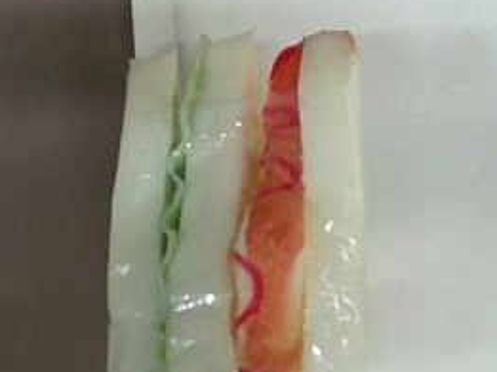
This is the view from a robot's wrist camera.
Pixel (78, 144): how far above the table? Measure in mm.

around 0mm

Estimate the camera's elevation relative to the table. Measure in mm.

around 230mm

